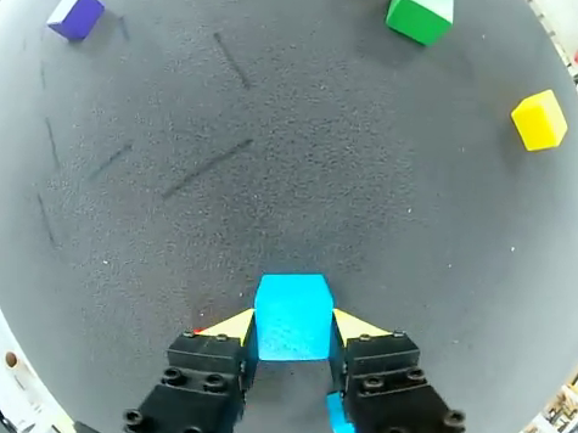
**What's the camera's distance to the blue cube seen at x=293, y=316 in centimeters?**
9.6 cm

**What's the camera's distance to pixel x=214, y=95 in centimeters?**
11.5 cm

**What's the camera's distance to pixel x=83, y=275 in centimeters?**
12.2 cm

